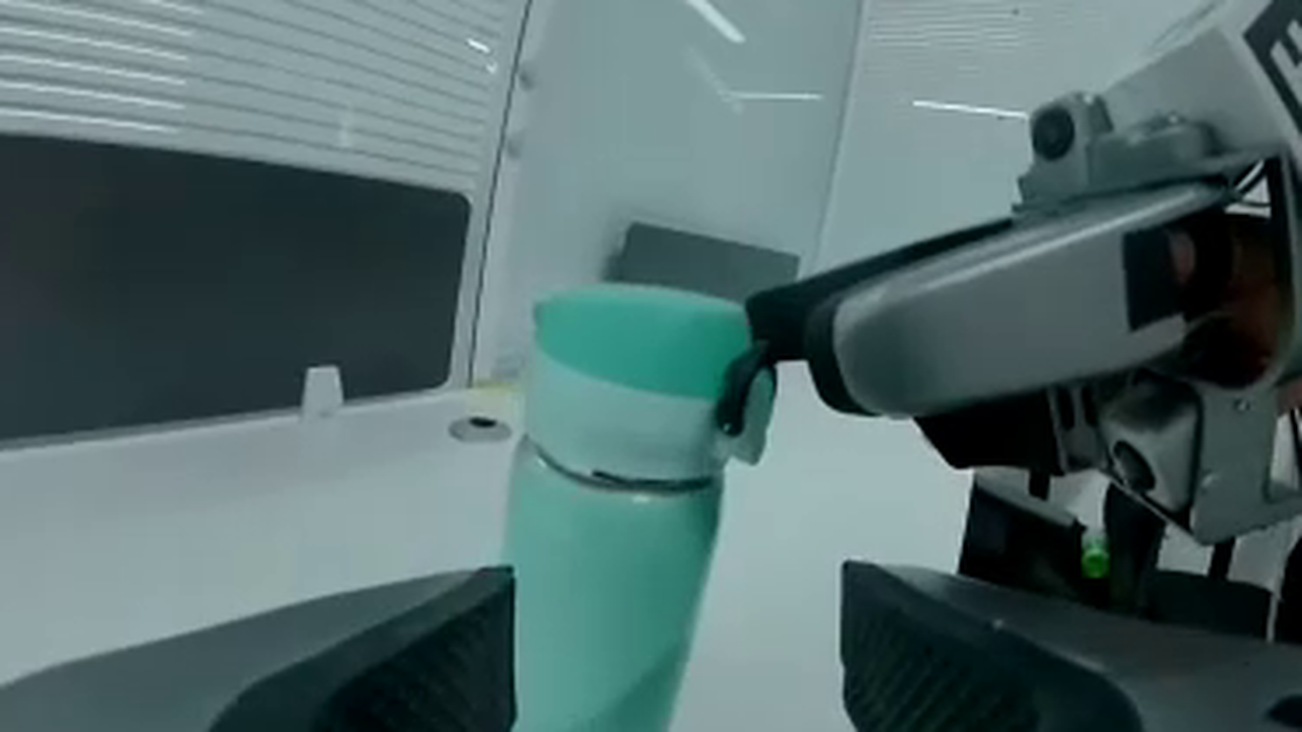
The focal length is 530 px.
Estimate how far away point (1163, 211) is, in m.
0.070
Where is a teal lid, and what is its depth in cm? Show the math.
Location: (656, 341)
Edges: (538, 324), (742, 353)
Span in the image = √((742 - 538)² + (353 - 324)²) = 206 px
Real span ≈ 4.9 cm
Distance from the camera = focal length × real span / span in the image = 530 × 4.9 / 206 = 12.6 cm
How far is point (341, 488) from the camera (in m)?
0.378
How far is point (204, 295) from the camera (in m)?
0.366
